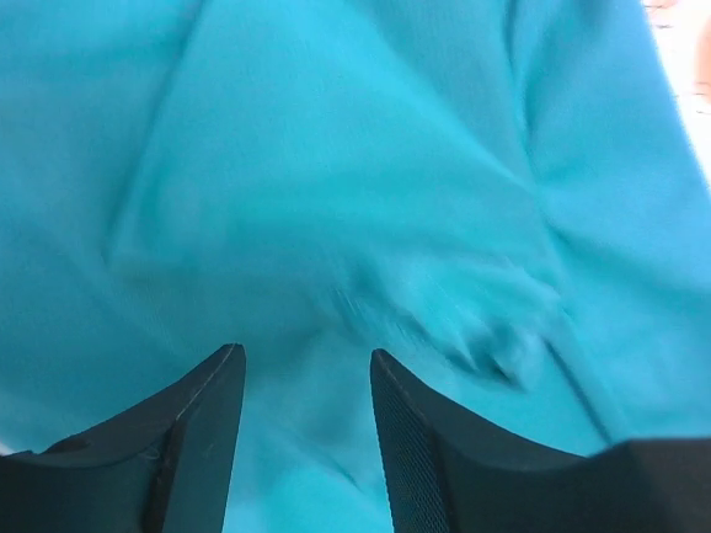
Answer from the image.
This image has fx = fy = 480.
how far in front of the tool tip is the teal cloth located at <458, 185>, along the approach Roughly 4.8 cm
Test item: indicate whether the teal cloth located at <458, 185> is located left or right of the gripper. Right
